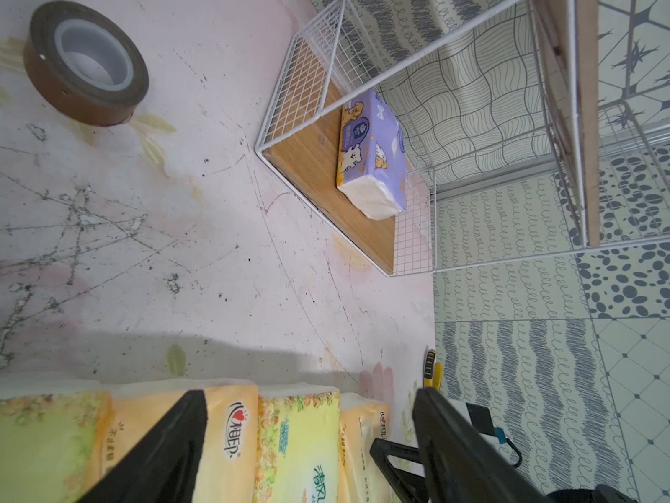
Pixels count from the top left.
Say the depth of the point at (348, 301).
Somewhere near 37.8 cm.
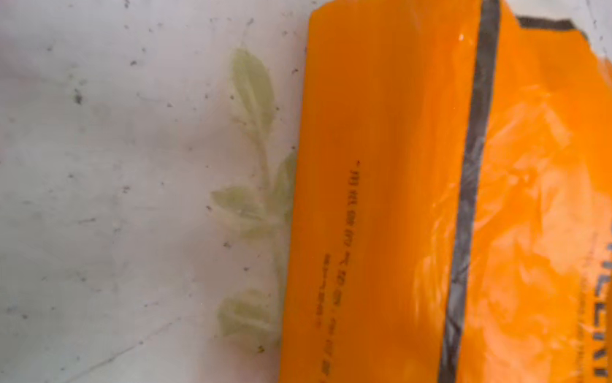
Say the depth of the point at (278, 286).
Somewhere near 15.8 cm.
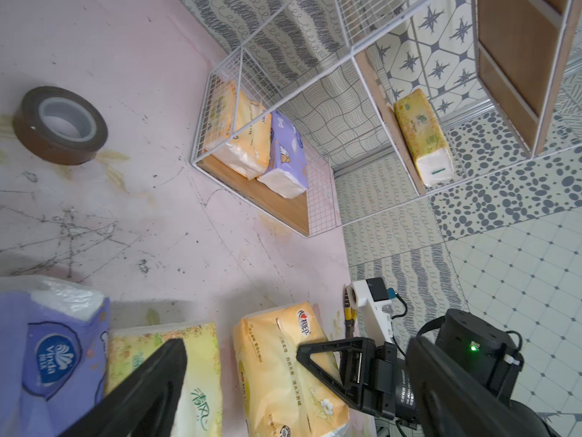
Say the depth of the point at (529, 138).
Somewhere near 34.6 cm.
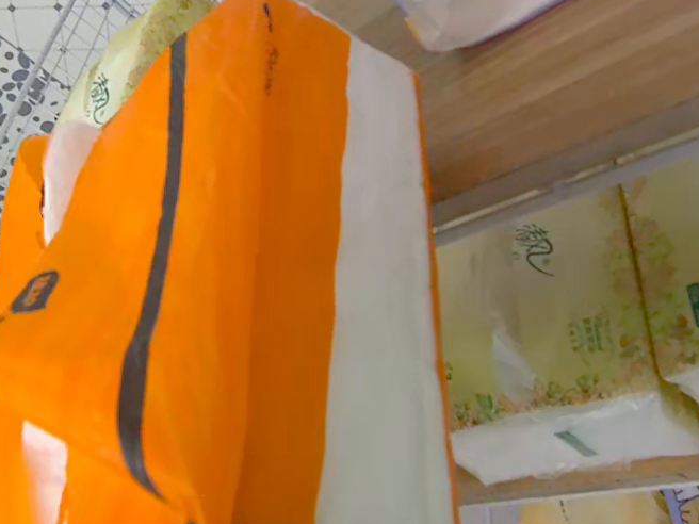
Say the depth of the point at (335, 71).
Somewhere near 15.3 cm.
